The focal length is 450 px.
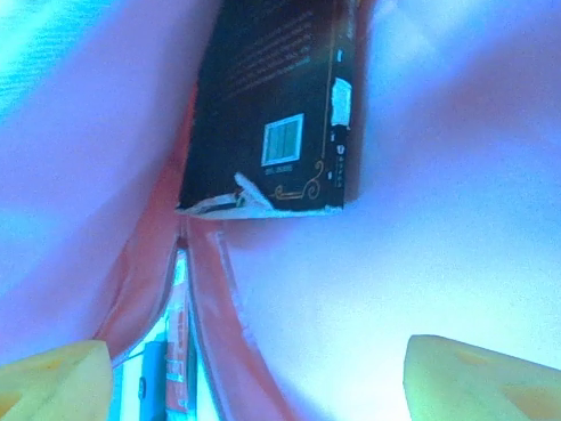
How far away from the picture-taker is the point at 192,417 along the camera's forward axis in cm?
41.5

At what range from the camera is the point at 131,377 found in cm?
62.3

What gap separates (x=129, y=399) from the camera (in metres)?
0.612

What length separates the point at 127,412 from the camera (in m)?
0.615
